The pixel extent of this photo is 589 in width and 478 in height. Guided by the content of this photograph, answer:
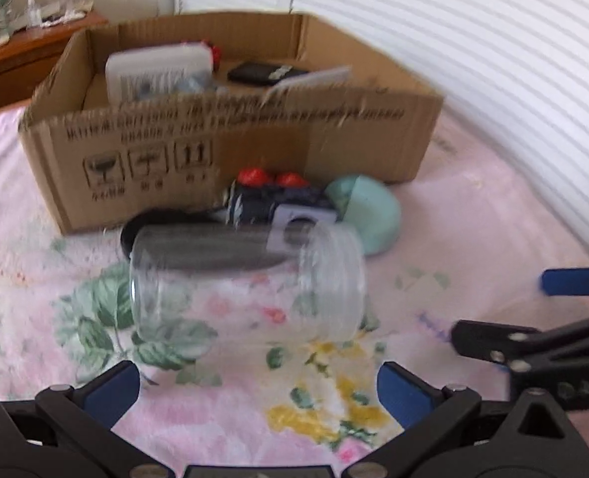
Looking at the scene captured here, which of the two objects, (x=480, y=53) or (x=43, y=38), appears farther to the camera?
(x=43, y=38)

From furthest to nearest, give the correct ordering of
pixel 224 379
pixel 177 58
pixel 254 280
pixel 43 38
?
1. pixel 43 38
2. pixel 177 58
3. pixel 254 280
4. pixel 224 379

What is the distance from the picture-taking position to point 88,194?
17.5cm

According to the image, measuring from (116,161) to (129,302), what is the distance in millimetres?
72

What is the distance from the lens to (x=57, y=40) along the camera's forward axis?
0.754 metres

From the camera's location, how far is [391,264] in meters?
0.211

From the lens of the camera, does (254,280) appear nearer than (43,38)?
Yes

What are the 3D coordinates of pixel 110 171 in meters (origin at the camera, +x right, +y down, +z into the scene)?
(-0.093, -0.037, 0.172)

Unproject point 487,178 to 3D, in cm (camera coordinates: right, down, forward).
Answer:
(17.3, -5.7, 29.7)

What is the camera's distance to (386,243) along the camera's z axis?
207 mm

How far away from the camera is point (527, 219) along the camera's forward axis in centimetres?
26.6

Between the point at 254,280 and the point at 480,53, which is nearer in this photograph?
the point at 254,280

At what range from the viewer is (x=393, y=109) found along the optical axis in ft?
0.692

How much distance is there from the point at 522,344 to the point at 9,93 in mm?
1175

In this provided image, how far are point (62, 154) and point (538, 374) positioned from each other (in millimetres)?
220

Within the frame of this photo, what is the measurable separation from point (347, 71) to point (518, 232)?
7.10 inches

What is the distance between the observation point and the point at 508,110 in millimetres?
425

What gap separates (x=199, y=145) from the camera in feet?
0.599

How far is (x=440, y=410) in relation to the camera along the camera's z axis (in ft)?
0.261

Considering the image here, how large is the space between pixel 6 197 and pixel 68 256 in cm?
9.5

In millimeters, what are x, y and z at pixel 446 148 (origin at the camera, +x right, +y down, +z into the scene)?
(144, -87, 323)

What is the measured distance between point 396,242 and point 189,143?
13.5cm

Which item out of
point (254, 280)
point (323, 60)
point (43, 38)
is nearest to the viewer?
point (254, 280)
